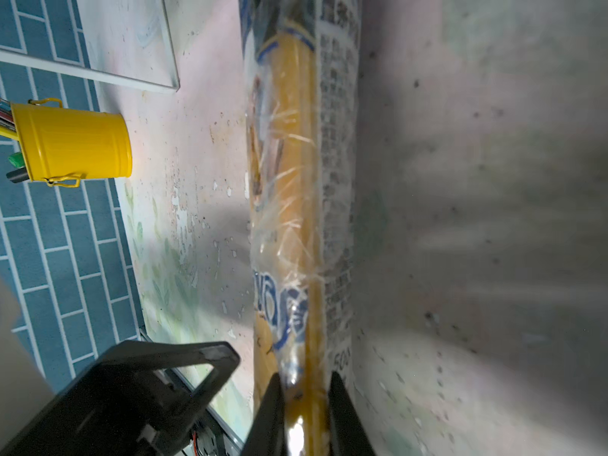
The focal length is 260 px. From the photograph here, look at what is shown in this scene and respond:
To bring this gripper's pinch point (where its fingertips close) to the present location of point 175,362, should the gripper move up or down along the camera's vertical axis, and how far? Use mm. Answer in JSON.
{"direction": "down", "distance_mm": 20}

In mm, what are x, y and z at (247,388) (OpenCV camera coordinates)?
(-54, 144, 241)

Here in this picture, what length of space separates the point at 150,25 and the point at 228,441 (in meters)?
0.441

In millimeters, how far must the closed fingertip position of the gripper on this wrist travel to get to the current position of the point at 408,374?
57

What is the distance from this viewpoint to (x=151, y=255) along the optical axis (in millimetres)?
414

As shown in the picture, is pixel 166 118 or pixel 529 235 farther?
pixel 166 118

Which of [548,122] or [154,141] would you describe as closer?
[548,122]

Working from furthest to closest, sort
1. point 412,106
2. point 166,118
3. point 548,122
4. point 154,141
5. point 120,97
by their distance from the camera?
point 120,97, point 154,141, point 166,118, point 412,106, point 548,122

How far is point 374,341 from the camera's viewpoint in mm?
130

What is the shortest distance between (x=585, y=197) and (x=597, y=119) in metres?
0.019

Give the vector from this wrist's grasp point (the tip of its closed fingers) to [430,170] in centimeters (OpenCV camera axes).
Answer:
(5.0, -7.4, 0.6)

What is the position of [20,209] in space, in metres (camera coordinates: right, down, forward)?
(-0.523, -0.031, 0.461)

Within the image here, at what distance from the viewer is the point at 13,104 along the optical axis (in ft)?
1.009

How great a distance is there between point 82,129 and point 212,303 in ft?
0.973

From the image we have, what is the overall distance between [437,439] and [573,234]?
9.7cm

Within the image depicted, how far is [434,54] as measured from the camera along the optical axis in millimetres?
93

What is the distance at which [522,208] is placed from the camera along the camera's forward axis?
8.3 centimetres

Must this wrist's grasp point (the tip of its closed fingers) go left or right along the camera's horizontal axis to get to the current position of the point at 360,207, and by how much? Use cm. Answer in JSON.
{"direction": "right", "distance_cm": 2.8}

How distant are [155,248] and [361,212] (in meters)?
0.371

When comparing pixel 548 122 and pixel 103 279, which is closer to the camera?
pixel 548 122

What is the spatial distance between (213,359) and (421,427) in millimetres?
111

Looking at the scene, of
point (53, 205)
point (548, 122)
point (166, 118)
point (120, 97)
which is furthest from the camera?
point (53, 205)

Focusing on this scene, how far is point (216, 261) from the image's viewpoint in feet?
0.811

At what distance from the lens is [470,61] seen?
3.41 inches

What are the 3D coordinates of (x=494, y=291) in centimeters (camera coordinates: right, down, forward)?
(6.7, 2.1, 9.1)

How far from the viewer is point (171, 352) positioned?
146mm

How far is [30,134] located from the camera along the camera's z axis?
307 millimetres
